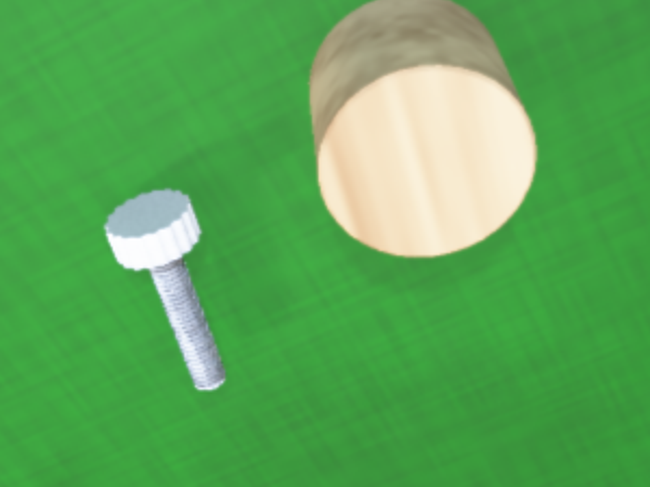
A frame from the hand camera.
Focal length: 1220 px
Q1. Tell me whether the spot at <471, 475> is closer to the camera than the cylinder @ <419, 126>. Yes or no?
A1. No

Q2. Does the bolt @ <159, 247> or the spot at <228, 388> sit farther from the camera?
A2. The spot at <228, 388>

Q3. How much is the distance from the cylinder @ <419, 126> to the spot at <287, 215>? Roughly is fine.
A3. 44 millimeters

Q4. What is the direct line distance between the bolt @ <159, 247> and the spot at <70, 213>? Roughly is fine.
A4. 21 millimeters

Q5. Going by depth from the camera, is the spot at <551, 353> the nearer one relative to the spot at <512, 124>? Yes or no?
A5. No

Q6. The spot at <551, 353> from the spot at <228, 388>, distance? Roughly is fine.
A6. 59 millimeters

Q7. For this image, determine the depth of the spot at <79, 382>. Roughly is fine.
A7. 220 millimeters

